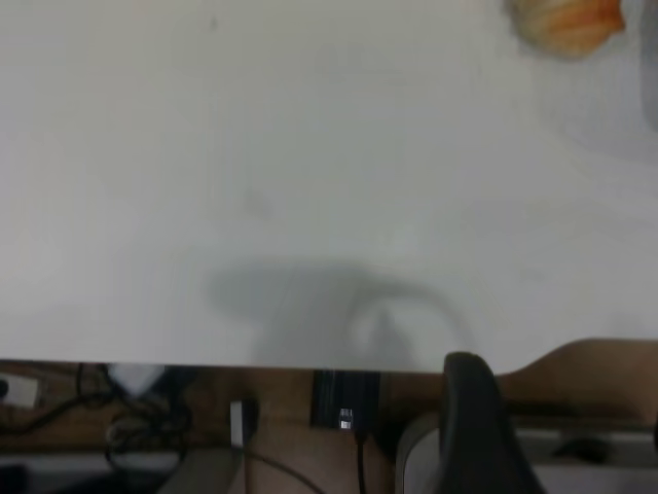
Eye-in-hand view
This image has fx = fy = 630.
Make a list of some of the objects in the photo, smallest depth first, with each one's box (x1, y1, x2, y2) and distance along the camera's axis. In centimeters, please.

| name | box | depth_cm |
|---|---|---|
| orange striped seashell | [512, 0, 625, 58] | 35.2 |
| white power strip | [0, 373, 40, 409] | 115.7 |
| black cable | [75, 363, 114, 410] | 117.3 |
| black cable | [0, 393, 107, 436] | 117.6 |
| black cable | [101, 366, 192, 470] | 118.2 |
| black cable | [356, 433, 367, 494] | 119.6 |

